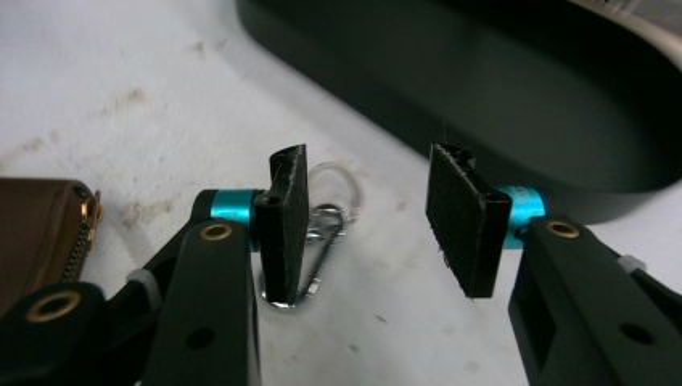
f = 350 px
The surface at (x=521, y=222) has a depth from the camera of 8.2 centimeters.
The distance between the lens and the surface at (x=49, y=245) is 11.9 centimeters.
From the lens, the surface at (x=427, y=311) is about 13.8 centimeters away.
